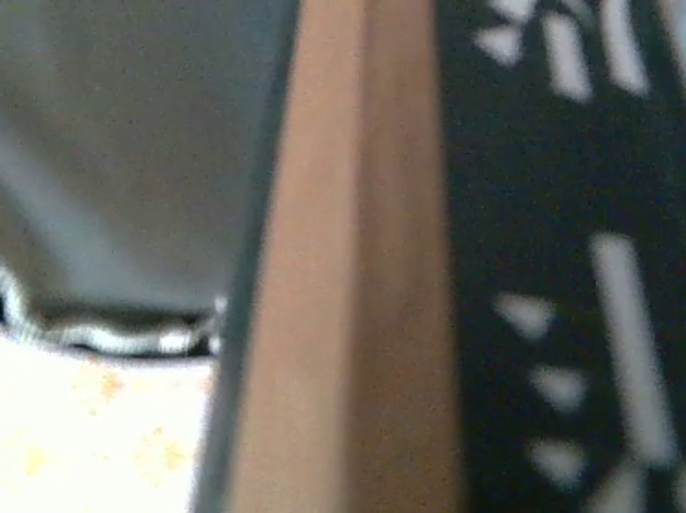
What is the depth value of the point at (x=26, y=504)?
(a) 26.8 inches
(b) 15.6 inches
a
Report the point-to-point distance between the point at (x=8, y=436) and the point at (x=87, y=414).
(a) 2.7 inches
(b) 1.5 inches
a
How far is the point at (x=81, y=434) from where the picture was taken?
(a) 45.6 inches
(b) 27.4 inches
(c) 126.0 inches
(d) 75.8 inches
b
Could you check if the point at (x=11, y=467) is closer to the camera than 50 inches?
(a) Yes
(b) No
a
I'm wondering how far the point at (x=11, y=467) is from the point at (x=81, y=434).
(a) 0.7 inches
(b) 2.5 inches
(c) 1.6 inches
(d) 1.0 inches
b
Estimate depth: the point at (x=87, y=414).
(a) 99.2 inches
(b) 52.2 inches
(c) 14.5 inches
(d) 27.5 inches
d
